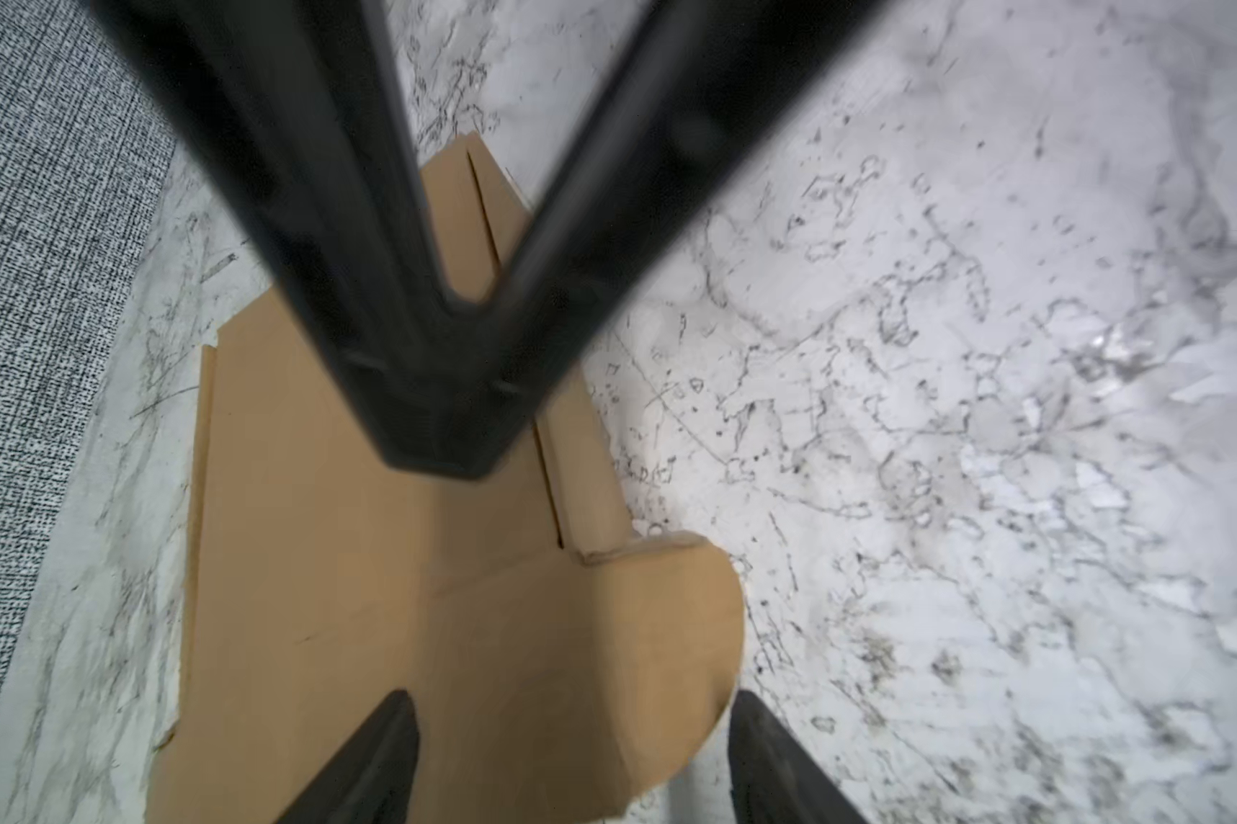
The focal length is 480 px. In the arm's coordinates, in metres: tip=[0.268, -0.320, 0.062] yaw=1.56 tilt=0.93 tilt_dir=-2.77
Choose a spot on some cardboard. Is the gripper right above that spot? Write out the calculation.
Cardboard: pixel (384, 542)
Going straight down, the gripper lands at: (644, 690)
Offset right in the picture: about -0.053 m
Offset up in the picture: about 0.036 m
Picture right, in the arm's axes = (cos(yaw), sin(yaw)) = (cos(1.56), sin(1.56)) = (0.011, 1.000)
Picture up, in the arm's axes = (-sin(yaw), cos(yaw)) = (-1.000, 0.011)
Move = offset right * picture right + offset up * picture up = -0.053 * (0.011, 1.000) + 0.036 * (-1.000, 0.011) = (-0.037, -0.053) m
Goal = tip + move = (0.268, -0.320) + (-0.037, -0.053) = (0.231, -0.373) m
Distance to move = sqrt((-0.037)^2 + (-0.053)^2) = 0.065 m
Lined up (within 0.02 m)? 0.065 >= 0.02, so no
